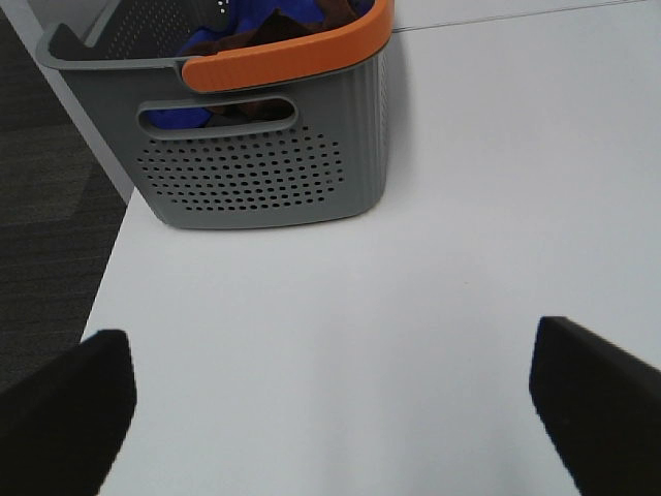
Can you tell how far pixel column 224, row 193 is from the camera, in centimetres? 44.6cm.
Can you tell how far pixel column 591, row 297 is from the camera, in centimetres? 39.7cm.
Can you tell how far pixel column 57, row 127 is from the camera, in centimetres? 191.9cm.
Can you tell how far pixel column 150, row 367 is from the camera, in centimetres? 40.9cm.
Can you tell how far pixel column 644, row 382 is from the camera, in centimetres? 8.8cm.
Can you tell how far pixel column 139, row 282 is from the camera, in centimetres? 46.8cm.
